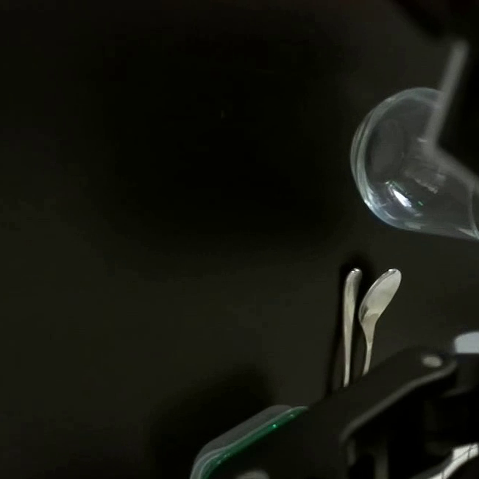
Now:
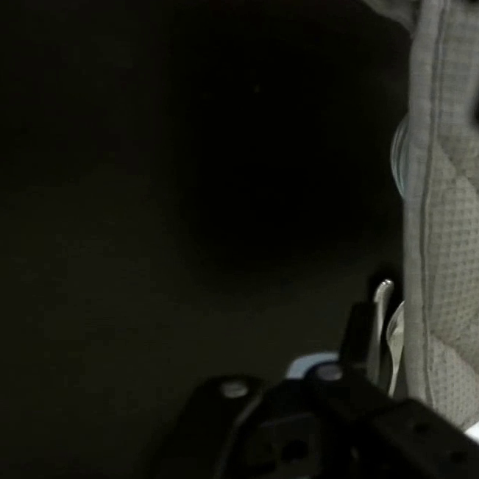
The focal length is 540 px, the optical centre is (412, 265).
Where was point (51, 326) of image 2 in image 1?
[60, 334]
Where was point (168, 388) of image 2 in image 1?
[164, 378]
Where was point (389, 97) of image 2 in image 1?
[345, 107]
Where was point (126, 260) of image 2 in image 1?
[119, 274]
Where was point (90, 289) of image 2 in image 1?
[90, 301]
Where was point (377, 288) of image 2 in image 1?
[347, 276]
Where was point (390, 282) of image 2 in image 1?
[358, 271]
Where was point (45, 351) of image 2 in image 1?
[57, 355]
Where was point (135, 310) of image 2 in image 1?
[130, 315]
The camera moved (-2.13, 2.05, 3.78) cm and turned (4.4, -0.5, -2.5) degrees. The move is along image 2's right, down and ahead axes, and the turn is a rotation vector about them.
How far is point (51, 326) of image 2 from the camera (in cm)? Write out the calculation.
Same point in image 1: (60, 334)
Lens distortion: small
Corrected for the turn = (60, 334) rotated by (-4.4, 0.5, 2.5) degrees = (59, 361)
Parallax in y = 361 - 326 = 35 px
Pixels from centre = 361 - 265 = 96 px
Depth = (focal length * move down - pixels from centre * move ahead) / parallax = (540 * 2.05 - 96 * 3.78) / 35 = (1107 - 362.88) / 35 = 744.12 / 35 = 21.3 cm
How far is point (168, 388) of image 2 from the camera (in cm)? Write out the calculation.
Same point in image 1: (164, 378)
Lens distortion: small
Corrected for the turn = (164, 378) rotated by (-4.4, 0.5, 2.5) degrees = (159, 410)
Parallax in y = 410 - 388 = 22 px
Pixels from centre = 410 - 265 = 145 px
Depth = (focal length * move down - pixels from centre * move ahead) / parallax = (540 * 2.05 - 145 * 3.78) / 22 = (1107 - 548.1) / 22 = 558.9 / 22 = 25.4 cm
